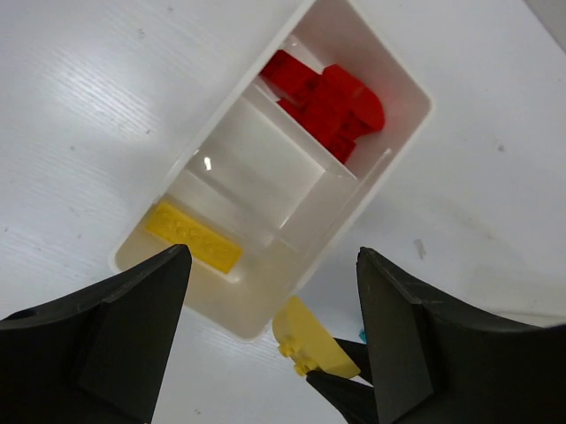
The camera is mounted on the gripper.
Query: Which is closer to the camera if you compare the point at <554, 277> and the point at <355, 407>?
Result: the point at <355, 407>
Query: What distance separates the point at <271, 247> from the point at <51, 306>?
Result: 29.5 cm
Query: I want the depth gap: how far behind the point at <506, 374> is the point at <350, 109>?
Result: 24.6 cm
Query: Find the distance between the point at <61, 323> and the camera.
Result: 6.7 cm
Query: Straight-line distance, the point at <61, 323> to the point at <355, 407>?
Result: 18.6 cm
